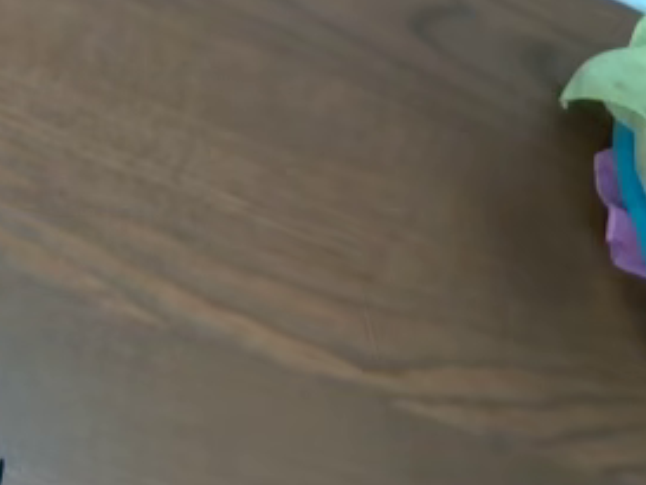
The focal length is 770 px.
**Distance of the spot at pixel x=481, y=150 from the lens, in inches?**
about 20.6 in

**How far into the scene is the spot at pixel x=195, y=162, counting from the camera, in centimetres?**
about 47.5 cm

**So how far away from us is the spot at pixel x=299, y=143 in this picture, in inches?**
about 19.4 in

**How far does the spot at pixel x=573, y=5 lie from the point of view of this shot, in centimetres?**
about 57.3 cm

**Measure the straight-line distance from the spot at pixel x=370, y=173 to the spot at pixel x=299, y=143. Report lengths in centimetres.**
about 5.0 cm

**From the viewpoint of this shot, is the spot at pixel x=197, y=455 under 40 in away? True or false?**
true

